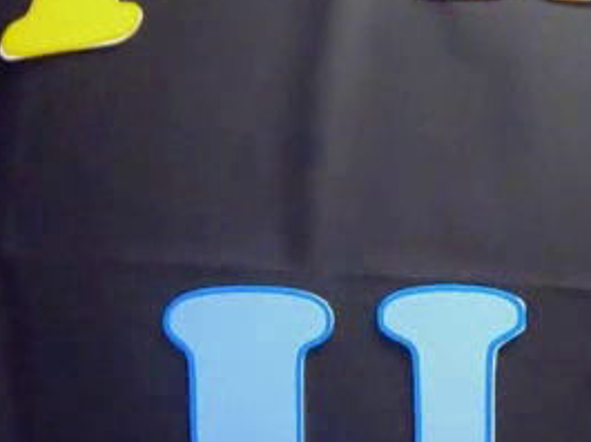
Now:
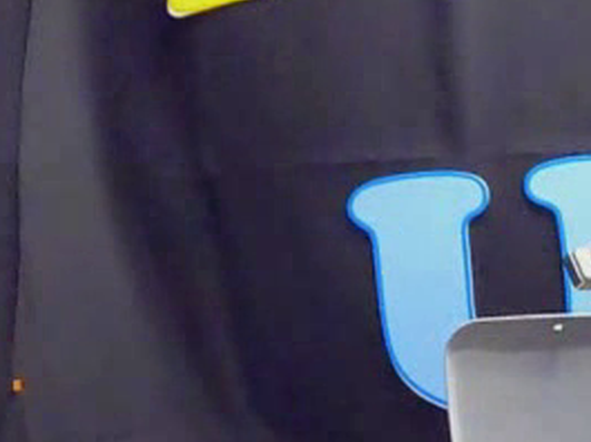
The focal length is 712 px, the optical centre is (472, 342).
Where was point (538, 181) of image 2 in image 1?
[395, 312]
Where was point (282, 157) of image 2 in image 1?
[96, 247]
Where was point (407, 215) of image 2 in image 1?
[233, 337]
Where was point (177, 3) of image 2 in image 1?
[10, 43]
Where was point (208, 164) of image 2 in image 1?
[9, 242]
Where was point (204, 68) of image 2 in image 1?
[24, 126]
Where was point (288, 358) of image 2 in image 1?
out of view
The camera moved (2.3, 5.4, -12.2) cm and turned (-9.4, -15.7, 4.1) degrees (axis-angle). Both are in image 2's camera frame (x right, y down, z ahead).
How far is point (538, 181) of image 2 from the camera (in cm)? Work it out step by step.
Same point in image 1: (395, 312)
Lens distortion: too large to triangulate
Estimated depth ~ 73.4 cm
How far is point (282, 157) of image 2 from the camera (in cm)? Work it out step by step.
Same point in image 1: (96, 247)
Lens distortion: too large to triangulate
Estimated depth ~ 79.6 cm
